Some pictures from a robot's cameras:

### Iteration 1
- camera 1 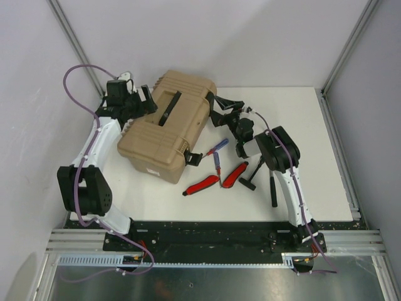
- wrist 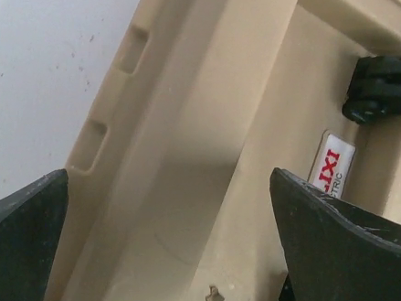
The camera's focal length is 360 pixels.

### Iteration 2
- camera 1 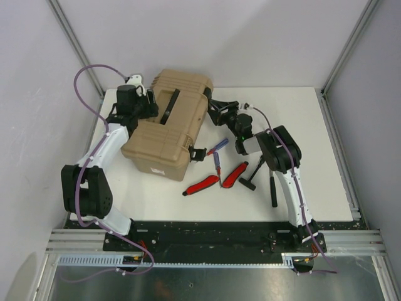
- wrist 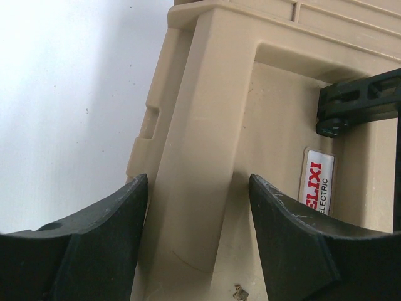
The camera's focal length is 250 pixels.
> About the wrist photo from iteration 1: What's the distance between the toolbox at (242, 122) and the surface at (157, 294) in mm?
approximately 75 mm
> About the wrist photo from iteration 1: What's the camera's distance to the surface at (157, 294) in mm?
approximately 135 mm
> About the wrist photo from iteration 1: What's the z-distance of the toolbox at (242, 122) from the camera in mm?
approximately 150 mm
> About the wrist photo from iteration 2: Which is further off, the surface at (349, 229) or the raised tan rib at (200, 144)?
the raised tan rib at (200, 144)
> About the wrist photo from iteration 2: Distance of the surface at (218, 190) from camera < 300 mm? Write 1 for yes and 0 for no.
1
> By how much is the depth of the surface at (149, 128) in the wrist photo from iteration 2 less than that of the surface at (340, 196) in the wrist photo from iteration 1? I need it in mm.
36 mm
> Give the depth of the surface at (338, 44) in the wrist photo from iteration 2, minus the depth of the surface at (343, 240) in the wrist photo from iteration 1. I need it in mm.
74 mm
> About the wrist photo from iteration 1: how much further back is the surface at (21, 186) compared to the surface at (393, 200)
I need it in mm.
approximately 121 mm
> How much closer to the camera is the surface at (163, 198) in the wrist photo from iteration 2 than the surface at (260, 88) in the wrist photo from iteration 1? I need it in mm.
23 mm
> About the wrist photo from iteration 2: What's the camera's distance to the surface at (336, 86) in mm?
approximately 162 mm
